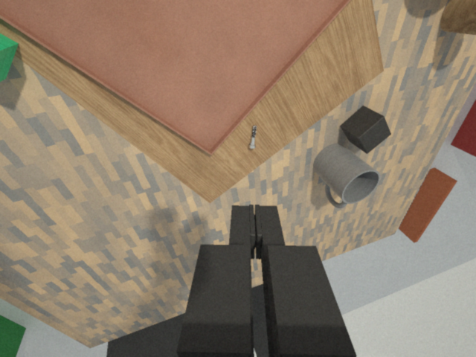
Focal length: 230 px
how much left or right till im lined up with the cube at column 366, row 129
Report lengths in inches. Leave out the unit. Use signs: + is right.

7.5

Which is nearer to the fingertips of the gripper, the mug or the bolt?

bolt

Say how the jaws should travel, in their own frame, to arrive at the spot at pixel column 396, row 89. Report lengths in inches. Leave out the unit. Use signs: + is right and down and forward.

10.1, -0.9, 12.8

